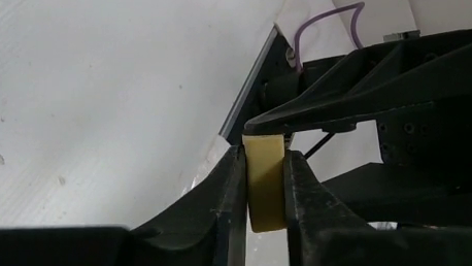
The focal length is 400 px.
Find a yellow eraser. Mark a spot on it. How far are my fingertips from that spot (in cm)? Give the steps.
Where the fingertips would meet: pixel (269, 157), depth ≈ 14.9 cm
Yellow eraser: pixel (265, 151), depth ≈ 13.1 cm
Forward = object depth − fingertip depth = 13.1 − 14.9 = -1.8 cm
Right of the fingertips ≈ -0.1 cm
Down from the fingertips ≈ -0.4 cm
Straight-line distance = √(forward² + right² + down²) = √((-1.8)² + (-0.1)² + (-0.4)²) = 1.8 cm
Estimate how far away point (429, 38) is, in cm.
18.3
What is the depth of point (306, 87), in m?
0.49
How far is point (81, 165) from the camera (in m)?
0.32
